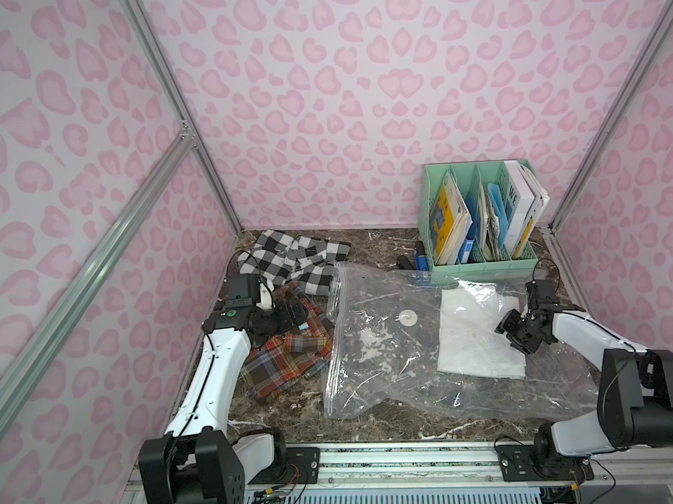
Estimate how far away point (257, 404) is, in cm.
83.8
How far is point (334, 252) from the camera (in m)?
1.13
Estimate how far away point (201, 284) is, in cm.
106.1
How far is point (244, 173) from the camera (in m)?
1.09
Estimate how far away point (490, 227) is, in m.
0.93
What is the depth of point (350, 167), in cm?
108.8
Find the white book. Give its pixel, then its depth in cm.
(519, 223), 101.1 cm
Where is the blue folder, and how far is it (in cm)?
(497, 205), 94.6 cm
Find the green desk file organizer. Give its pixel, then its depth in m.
(474, 218), 0.894 m
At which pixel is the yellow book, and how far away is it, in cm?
(450, 219), 95.7 cm
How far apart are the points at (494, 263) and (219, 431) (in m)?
0.85
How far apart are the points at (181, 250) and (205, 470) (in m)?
0.69
